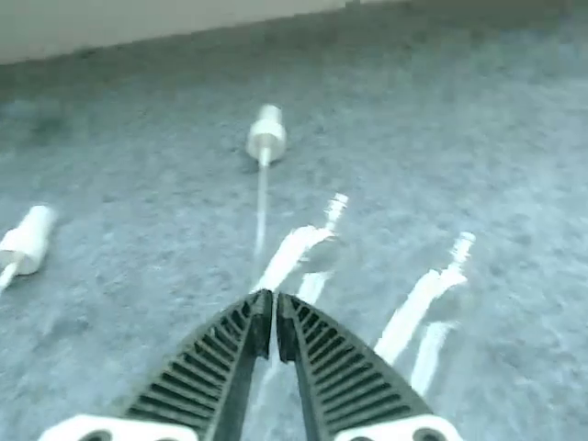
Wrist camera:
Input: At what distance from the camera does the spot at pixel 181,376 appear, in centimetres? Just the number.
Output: 8.8
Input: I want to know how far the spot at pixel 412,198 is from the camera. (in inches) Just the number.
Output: 8.9
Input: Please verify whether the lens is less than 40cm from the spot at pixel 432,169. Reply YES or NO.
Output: YES
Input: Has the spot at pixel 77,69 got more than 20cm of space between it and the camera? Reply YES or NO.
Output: YES
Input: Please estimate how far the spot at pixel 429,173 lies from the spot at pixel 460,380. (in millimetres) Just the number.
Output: 115
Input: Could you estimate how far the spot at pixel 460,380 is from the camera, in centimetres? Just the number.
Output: 16.4
